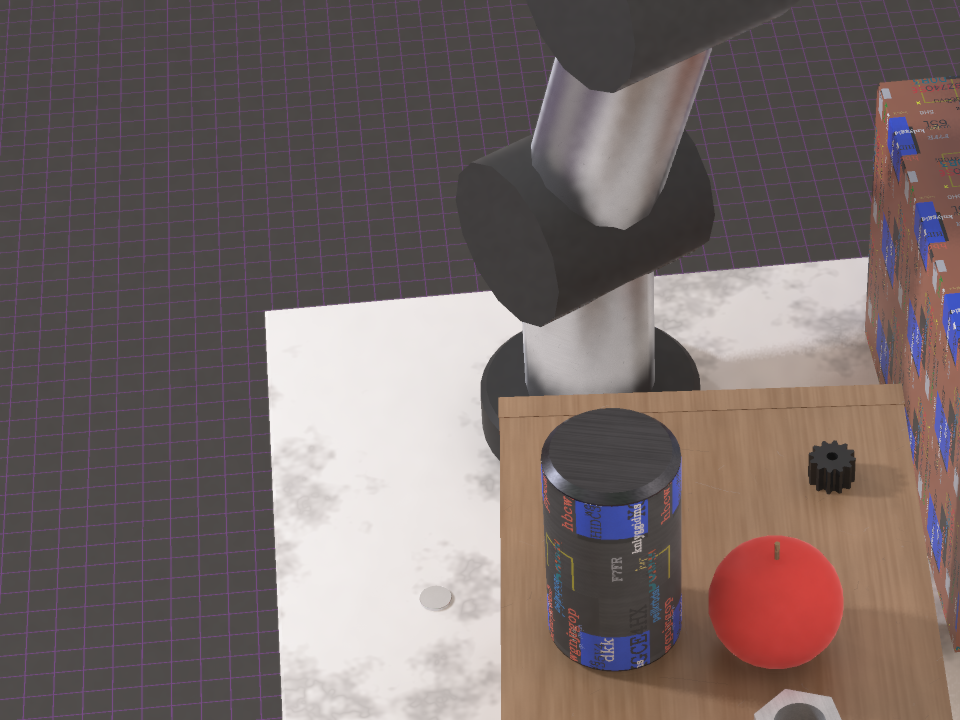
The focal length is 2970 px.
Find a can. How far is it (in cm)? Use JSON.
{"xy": [613, 538], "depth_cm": 138.7}
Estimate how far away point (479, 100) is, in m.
3.64
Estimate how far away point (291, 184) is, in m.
3.53
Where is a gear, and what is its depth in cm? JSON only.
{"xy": [831, 467], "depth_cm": 153.1}
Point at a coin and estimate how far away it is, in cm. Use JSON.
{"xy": [435, 598], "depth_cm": 175.3}
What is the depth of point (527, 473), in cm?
156.1
